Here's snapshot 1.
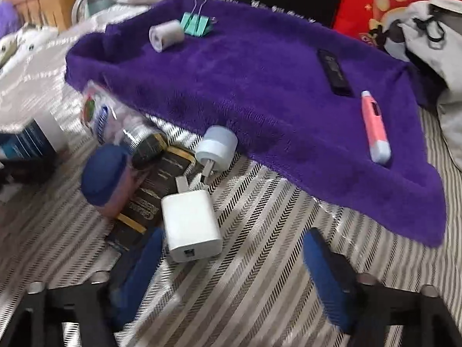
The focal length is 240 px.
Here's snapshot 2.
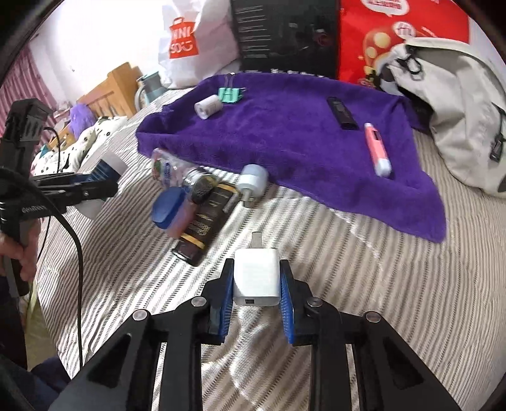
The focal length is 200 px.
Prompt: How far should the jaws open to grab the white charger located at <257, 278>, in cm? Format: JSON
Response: {"value_cm": 2.5}

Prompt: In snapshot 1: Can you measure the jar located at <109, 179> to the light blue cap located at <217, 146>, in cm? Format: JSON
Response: {"value_cm": 6.6}

